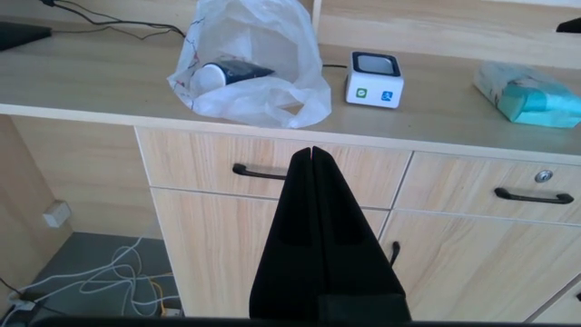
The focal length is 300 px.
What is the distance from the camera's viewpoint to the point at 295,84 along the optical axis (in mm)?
471

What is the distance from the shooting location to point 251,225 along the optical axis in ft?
1.985

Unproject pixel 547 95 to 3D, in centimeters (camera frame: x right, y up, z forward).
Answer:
(42.6, 13.8, 52.2)

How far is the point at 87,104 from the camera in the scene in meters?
0.476

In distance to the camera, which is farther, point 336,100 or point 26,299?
point 26,299

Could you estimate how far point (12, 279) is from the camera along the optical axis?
3.736ft

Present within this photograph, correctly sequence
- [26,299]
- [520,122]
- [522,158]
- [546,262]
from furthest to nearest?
1. [26,299]
2. [546,262]
3. [520,122]
4. [522,158]

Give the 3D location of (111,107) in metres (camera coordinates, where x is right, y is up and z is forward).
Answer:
(-0.300, 0.108, 0.474)

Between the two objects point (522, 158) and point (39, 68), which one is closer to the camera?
point (522, 158)

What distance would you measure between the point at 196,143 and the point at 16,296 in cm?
126.8

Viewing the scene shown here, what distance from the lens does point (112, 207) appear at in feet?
4.247

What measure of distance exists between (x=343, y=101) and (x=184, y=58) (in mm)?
289

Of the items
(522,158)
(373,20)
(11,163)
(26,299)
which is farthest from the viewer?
(26,299)

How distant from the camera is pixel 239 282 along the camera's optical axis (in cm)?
73.0

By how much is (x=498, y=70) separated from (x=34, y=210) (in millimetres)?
1601

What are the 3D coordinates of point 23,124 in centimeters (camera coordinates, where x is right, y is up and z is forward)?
(-97.4, 18.1, 104.4)

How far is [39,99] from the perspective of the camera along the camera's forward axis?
48.0 centimetres

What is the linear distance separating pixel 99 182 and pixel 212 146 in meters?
0.979

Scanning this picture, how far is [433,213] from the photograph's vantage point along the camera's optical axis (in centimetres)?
56.5

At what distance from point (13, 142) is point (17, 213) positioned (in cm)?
27.0

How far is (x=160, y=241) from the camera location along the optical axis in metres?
1.396

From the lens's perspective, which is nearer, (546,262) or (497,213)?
(497,213)

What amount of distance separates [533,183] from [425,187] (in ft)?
0.584
